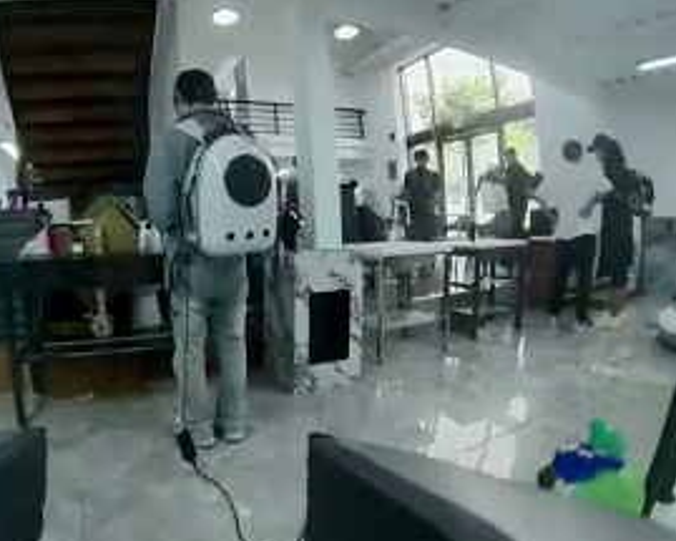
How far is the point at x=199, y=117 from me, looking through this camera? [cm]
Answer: 132.3 centimeters or so.
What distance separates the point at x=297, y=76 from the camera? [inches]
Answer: It's about 101.9 inches away.
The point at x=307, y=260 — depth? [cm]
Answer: Its depth is about 214.7 centimeters.
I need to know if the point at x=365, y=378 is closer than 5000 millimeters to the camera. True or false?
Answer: true
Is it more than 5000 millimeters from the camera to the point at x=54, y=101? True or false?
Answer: false
